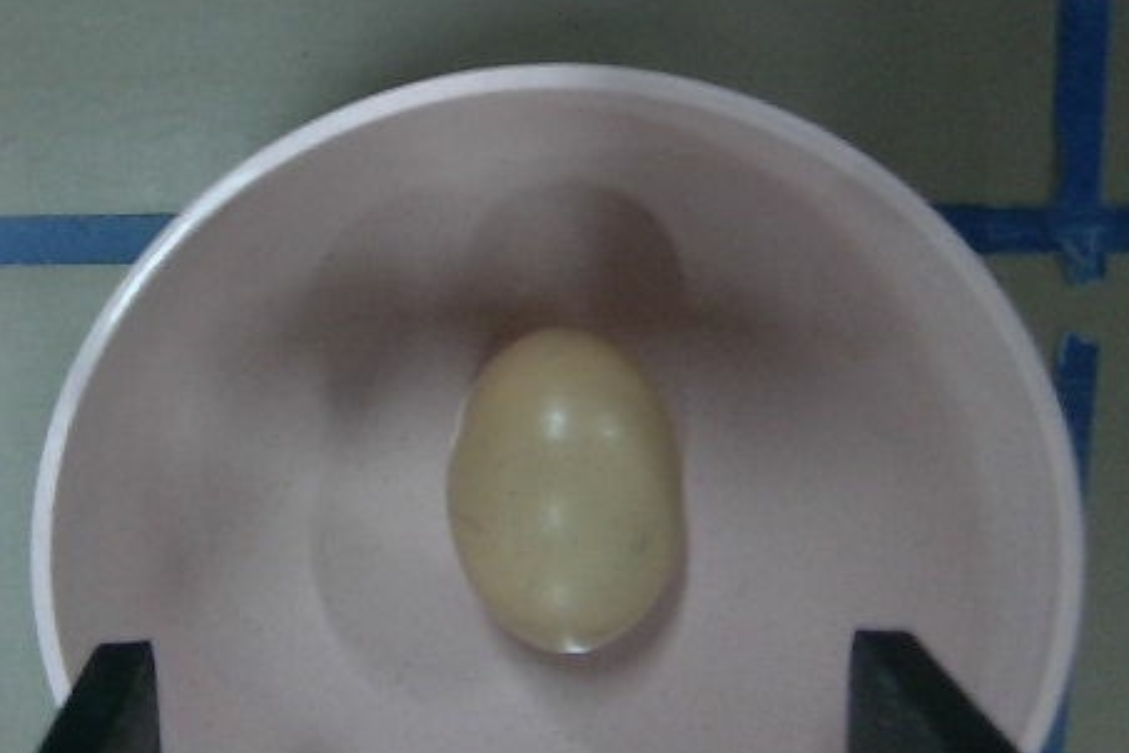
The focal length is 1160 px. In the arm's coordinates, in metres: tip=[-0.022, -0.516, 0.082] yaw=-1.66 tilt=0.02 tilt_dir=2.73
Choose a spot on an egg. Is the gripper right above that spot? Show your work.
Egg: pixel (566, 524)
Going straight down, the gripper lands at: (480, 559)
Error right in the picture ≈ 0.014 m
Error up in the picture ≈ 0.007 m
Picture right, in the arm's axes = (cos(yaw), sin(yaw)) = (cos(-1.66), sin(-1.66)) = (-0.089, -0.996)
Picture up, in the arm's axes = (-sin(yaw), cos(yaw)) = (0.996, -0.089)
Move = error right × picture right + error up × picture up = 0.014 × (-0.089, -0.996) + 0.007 × (0.996, -0.089) = (0.006, -0.015) m
New position = tip + move = (-0.022, -0.516) + (0.006, -0.015) = (-0.016, -0.531) m
Distance to move = √(0.006² + (-0.015)²) = 0.016 m
Lined up (within 0.02 m)? 0.016 < 0.02, so yes
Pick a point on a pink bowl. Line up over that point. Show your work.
Pink bowl: pixel (240, 499)
Going straight down, the gripper lands at: (480, 559)
Error right in the picture ≈ -0.044 m
Error up in the picture ≈ 0.006 m
Picture right, in the arm's axes = (cos(yaw), sin(yaw)) = (cos(-1.66), sin(-1.66)) = (-0.089, -0.996)
Picture up, in the arm's axes = (-sin(yaw), cos(yaw)) = (0.996, -0.089)
Move = error right × picture right + error up × picture up = -0.044 × (-0.089, -0.996) + 0.006 × (0.996, -0.089) = (0.010, 0.043) m
New position = tip + move = (-0.022, -0.516) + (0.010, 0.043) = (-0.012, -0.473) m
Distance to move = √(0.010² + 0.043²) = 0.044 m
Lined up before moving (within 0.02 m)? 0.044 ≥ 0.02, so no
